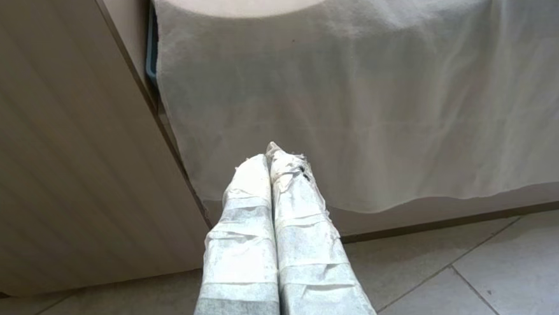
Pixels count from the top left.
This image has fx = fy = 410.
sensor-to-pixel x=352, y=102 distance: 43.8 cm
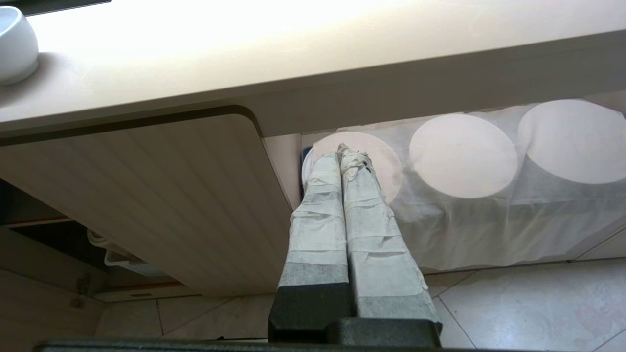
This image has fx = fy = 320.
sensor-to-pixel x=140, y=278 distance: 112.7 cm
